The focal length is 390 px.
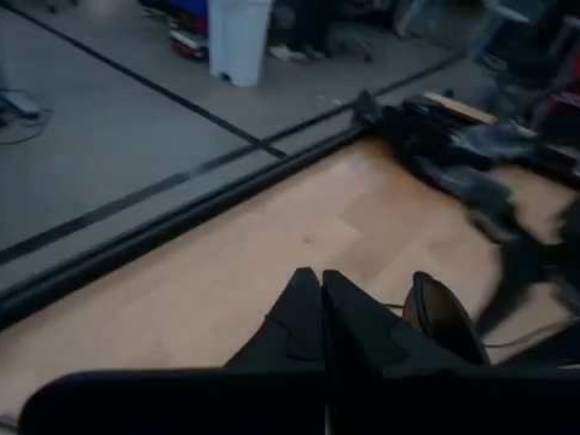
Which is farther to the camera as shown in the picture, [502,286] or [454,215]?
[454,215]

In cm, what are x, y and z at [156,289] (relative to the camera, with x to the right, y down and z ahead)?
(-11.5, 6.2, 33.5)

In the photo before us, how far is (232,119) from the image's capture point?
7.673ft

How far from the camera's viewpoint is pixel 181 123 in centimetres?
221.2

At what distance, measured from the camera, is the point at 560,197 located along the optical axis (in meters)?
0.562

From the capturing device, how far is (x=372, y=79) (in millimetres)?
3266

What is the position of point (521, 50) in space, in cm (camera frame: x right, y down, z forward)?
(160.0, -115.8, 269.5)

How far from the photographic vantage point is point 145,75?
2.681 m

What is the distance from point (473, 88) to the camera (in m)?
3.429

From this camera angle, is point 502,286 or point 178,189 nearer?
point 502,286

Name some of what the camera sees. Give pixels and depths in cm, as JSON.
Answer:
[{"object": "white bin", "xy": [238, 39], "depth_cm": 256.7}]

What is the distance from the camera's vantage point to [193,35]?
3056 millimetres

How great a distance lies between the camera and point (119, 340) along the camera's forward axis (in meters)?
0.292

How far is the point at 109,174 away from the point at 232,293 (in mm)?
1617

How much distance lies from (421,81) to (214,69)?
5.807 ft

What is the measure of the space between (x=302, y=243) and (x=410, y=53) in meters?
4.194

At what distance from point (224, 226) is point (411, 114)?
360 millimetres

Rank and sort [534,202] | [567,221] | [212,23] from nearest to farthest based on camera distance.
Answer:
[567,221]
[534,202]
[212,23]
